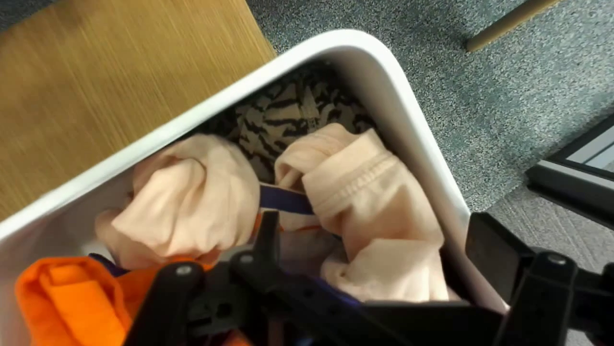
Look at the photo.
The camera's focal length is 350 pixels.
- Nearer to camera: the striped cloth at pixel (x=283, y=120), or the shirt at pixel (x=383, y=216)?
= shirt
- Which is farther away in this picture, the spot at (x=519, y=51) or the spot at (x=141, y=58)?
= spot at (x=519, y=51)
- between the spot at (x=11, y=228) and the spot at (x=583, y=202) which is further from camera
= spot at (x=583, y=202)
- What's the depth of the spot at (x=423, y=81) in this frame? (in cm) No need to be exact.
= 94
